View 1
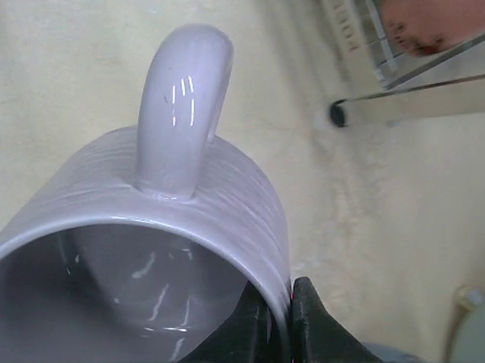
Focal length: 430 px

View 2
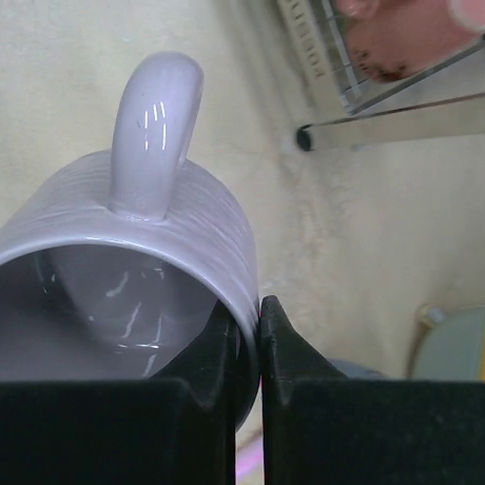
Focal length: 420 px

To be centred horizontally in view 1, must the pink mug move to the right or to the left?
Left
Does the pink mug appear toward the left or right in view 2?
Right
